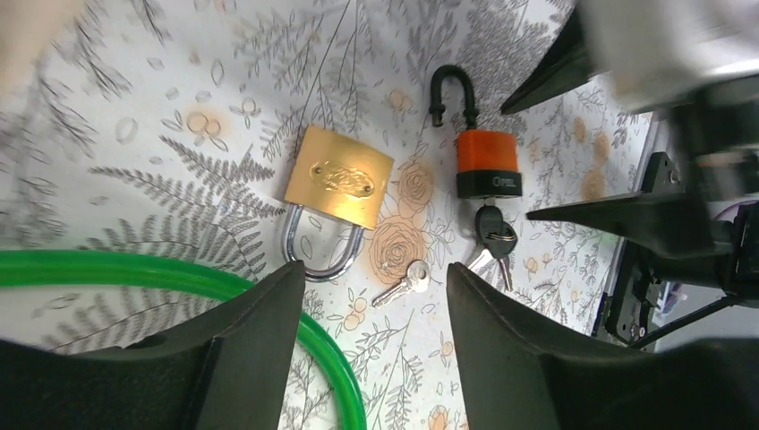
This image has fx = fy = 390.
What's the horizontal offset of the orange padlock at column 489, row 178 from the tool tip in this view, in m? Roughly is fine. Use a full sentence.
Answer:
With respect to the gripper tips, the lateral displacement of the orange padlock at column 489, row 178 is 0.07 m right.
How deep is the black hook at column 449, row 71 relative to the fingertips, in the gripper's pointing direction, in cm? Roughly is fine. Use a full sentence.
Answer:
The approach depth from the fingertips to the black hook at column 449, row 71 is about 14 cm.
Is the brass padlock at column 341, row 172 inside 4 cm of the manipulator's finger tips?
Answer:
No.
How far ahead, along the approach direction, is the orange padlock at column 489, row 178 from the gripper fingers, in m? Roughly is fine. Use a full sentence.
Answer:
Along the gripper's pointing direction, the orange padlock at column 489, row 178 lies ahead of the fingertips by 0.09 m.
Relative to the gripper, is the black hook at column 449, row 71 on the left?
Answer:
No.
